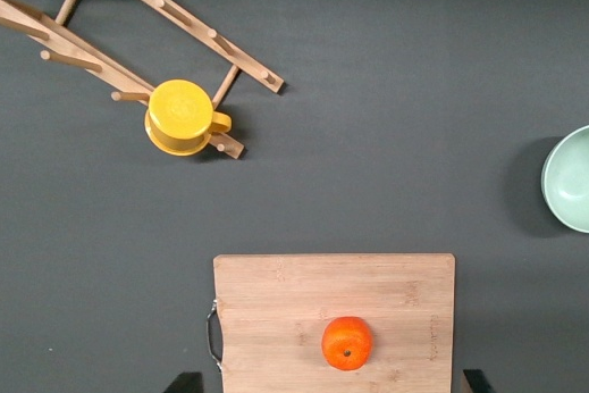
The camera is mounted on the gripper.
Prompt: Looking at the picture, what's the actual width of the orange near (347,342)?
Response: approximately 6.7 centimetres

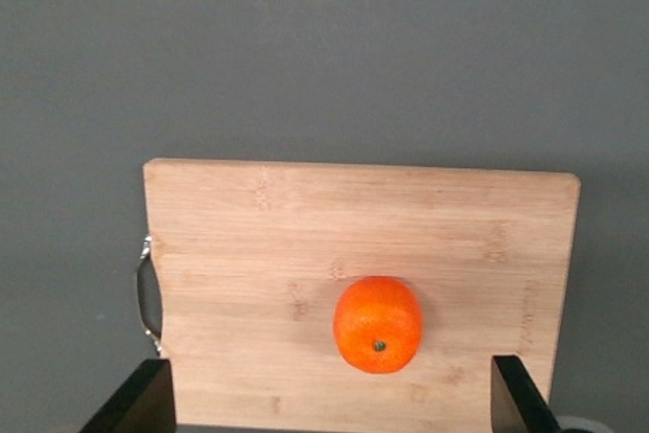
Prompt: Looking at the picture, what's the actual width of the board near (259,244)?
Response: approximately 32.6 centimetres

